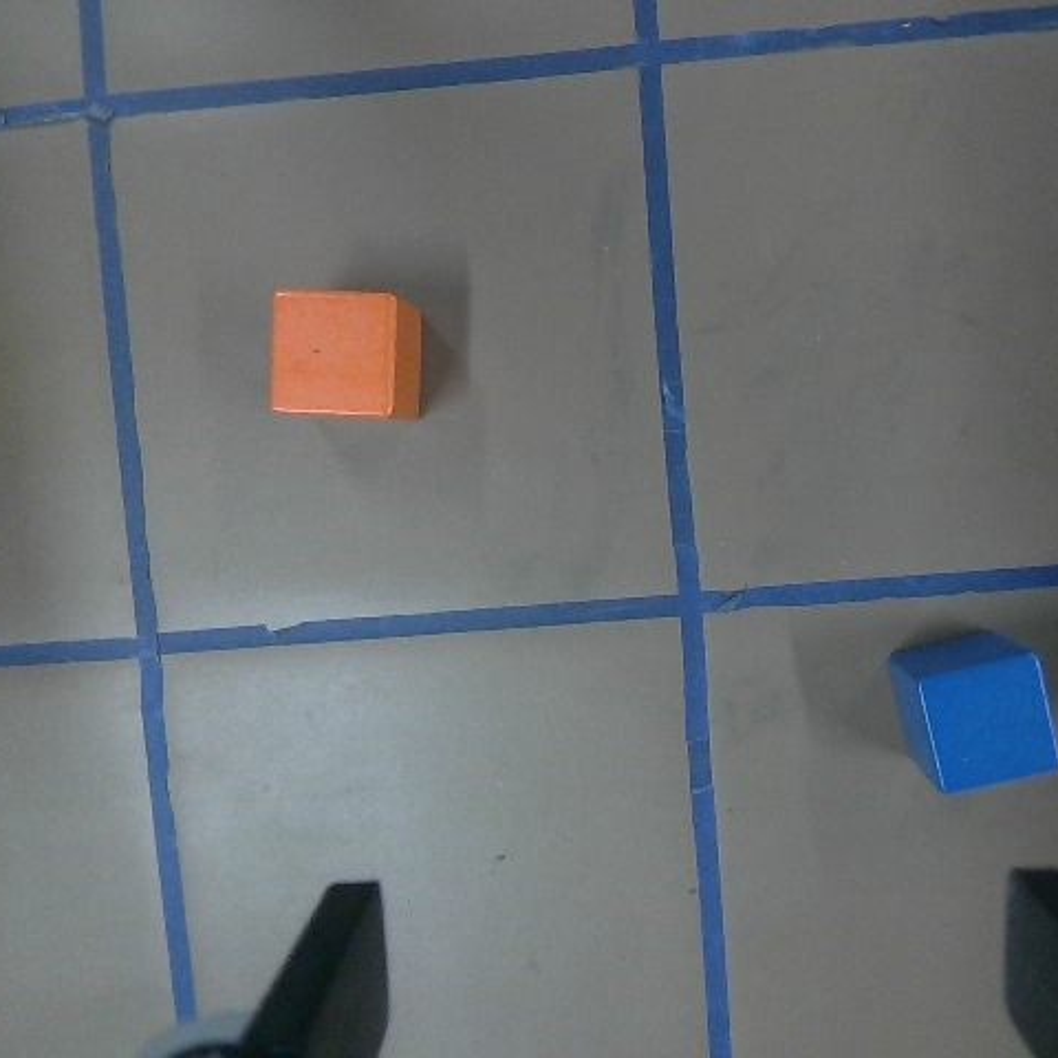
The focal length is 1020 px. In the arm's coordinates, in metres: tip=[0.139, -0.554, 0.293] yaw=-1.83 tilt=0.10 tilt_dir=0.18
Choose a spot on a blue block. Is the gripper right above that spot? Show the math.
Blue block: pixel (973, 699)
Going straight down, the gripper lands at: (670, 654)
Error right in the image ~ 0.119 m
Error up in the image ~ -0.013 m
Image right, in the arm's axes = (cos(yaw), sin(yaw)) = (cos(-1.83), sin(-1.83)) = (-0.256, -0.967)
Image up, in the arm's axes = (-sin(yaw), cos(yaw)) = (0.967, -0.256)
Move = error right * image right + error up * image up = 0.119 * (-0.256, -0.967) + (-0.013) * (0.967, -0.256) = (-0.043, -0.112) m
Target = tip + move = (0.139, -0.554) + (-0.043, -0.112) = (0.096, -0.666) m
Length of the move = sqrt((-0.043)**2 + (-0.112)**2) = 0.120 m
Lined up (within 0.02 m)? 0.120 >= 0.02, so no
